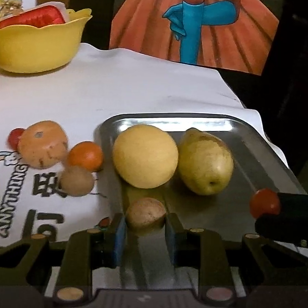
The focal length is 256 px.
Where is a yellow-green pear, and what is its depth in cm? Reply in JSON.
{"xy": [206, 166], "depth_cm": 21.0}
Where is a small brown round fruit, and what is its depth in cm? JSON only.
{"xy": [145, 212], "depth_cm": 15.5}
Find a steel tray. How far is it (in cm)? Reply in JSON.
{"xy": [263, 157], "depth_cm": 28.6}
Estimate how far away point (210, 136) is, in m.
0.22
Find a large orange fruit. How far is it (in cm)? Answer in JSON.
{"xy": [43, 144], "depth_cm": 21.3}
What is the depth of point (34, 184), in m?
0.22
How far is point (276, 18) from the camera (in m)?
0.73
